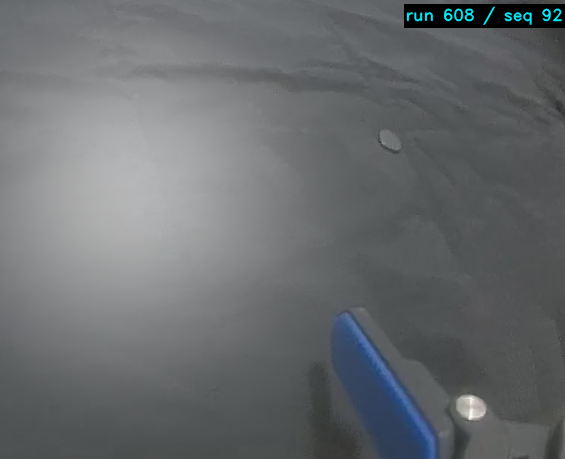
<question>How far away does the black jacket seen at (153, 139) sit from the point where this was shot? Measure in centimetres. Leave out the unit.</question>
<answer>20.0</answer>
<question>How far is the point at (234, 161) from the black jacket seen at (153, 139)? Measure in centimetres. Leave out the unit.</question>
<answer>4.0</answer>
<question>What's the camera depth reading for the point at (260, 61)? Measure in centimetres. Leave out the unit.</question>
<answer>26.4</answer>
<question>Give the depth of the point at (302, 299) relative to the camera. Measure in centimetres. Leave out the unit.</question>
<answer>18.7</answer>
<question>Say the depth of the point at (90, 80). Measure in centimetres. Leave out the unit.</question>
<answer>20.2</answer>
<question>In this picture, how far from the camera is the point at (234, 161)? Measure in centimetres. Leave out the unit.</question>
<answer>21.4</answer>
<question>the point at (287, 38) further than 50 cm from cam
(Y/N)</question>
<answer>N</answer>
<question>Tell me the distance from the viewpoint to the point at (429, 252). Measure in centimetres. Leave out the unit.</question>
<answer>23.7</answer>
